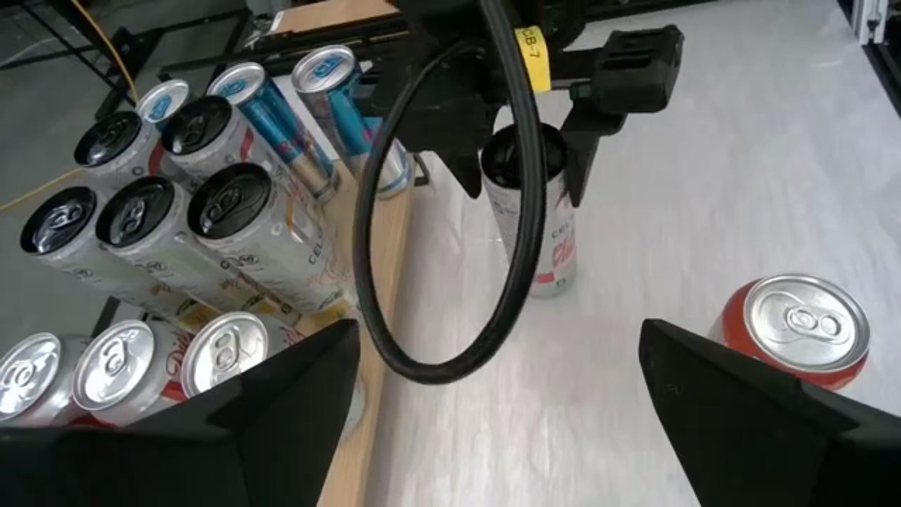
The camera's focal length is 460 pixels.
**Is the blue can at (242, 85) positioned on the right or on the left of the silver lid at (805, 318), as seen in the image?**
left

**Which way, left or right, should the silver lid be dragged across the image to reach the silver-topped can at (127, 382)?**
left

**If the robot picked up the silver lid and carried it to the blue can at (242, 85), would that object end up farther from the camera or closer to it than where it started?**
farther

**In the image, is the blue can at (242, 85) down or up with respect to the silver lid?**
up

**Given the blue can at (242, 85), is the silver-topped can at (127, 382) down or up from it in the picture?**
down

